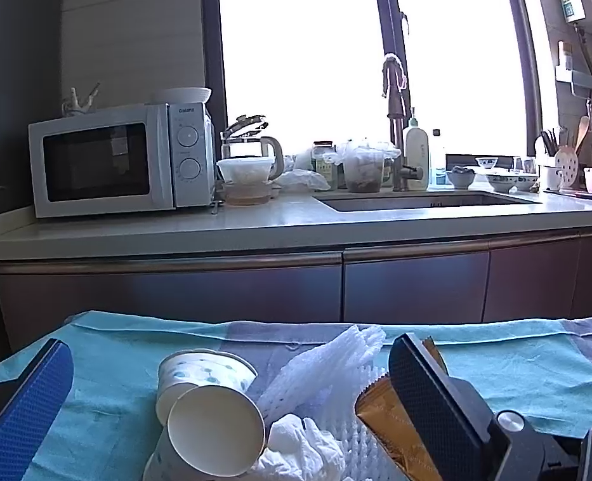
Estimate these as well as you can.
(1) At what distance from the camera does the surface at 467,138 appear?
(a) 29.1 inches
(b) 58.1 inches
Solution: (b)
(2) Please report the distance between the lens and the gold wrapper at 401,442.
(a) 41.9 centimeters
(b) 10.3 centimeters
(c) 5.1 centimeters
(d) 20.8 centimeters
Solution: (d)
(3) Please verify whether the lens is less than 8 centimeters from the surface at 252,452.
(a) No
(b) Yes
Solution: (a)
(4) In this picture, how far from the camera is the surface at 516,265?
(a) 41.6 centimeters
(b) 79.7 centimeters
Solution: (b)
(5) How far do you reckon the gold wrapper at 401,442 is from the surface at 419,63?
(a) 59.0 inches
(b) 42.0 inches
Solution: (a)
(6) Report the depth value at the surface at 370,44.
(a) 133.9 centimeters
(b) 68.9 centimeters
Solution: (a)
